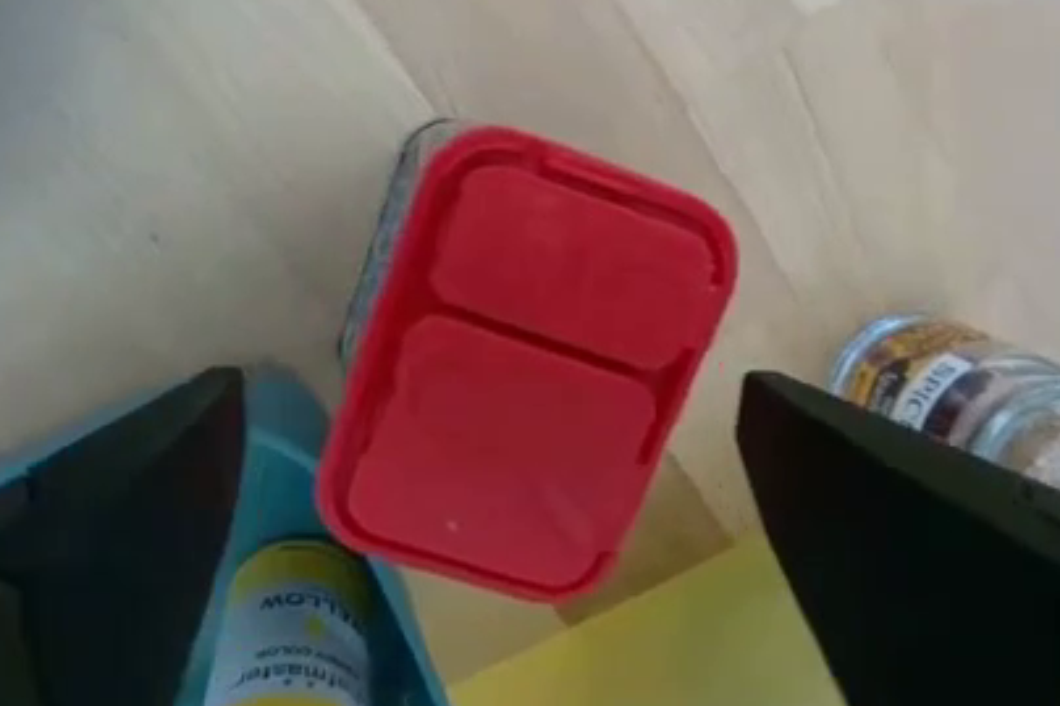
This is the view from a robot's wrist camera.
The location of the red-lidded spice tin at (526, 353): how do I move the red lid at (373, 360) there, using the camera's left/right, up/down and forward/back? Answer in meters.
0.021 to the right, 0.001 up, 0.001 back
Would the red-lidded spice tin at (526, 353) be too wide to fit between fingers spread 0.077 meters apart? Write 1 for yes and 0 for no.
0
